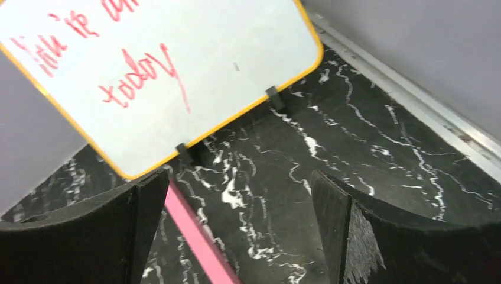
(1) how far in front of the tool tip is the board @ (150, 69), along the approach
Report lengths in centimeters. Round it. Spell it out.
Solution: twenty-one centimetres
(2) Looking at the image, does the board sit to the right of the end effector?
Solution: no
